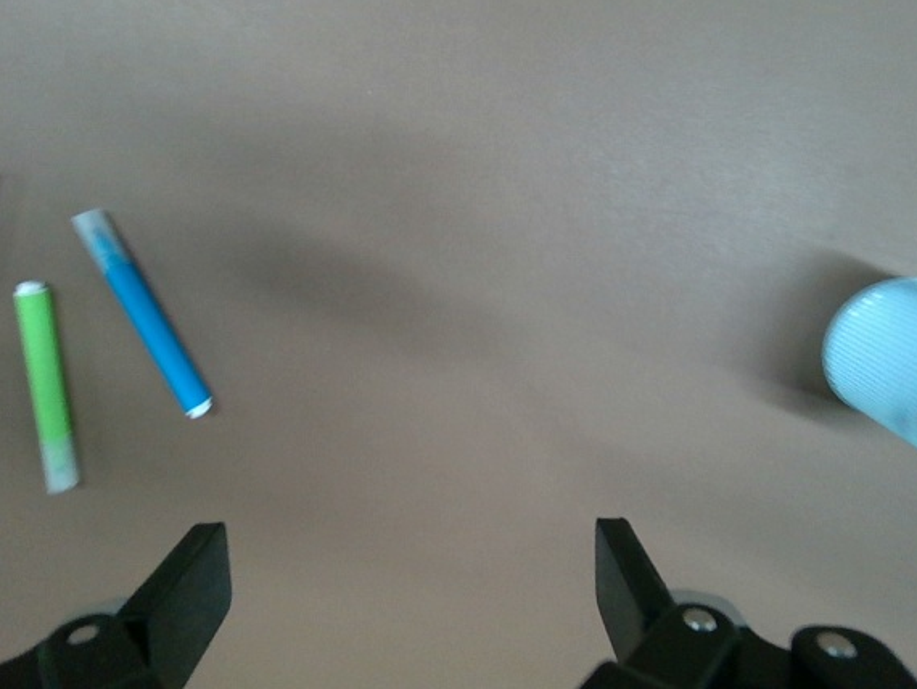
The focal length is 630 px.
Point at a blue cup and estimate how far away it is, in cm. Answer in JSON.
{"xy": [901, 375], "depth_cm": 28.2}
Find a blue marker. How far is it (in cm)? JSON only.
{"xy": [142, 314], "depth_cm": 35.3}
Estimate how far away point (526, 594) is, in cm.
39.3
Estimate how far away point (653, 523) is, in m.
0.376
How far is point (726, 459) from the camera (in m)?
0.364
